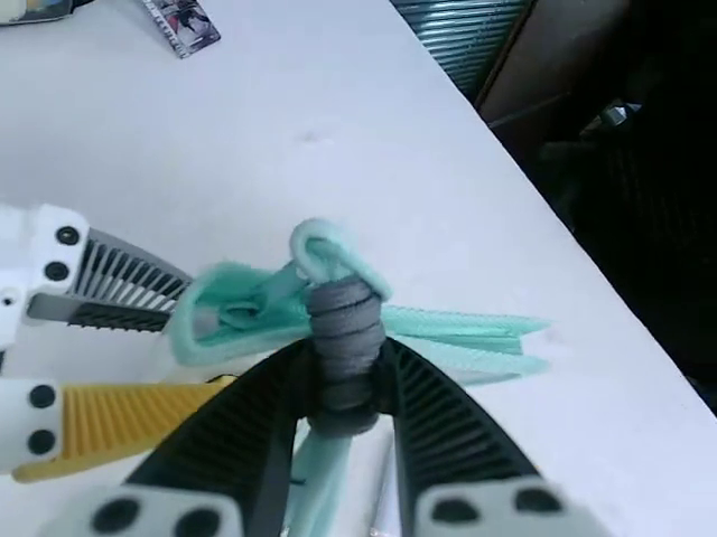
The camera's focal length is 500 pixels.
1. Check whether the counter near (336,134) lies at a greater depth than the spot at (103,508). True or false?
True.
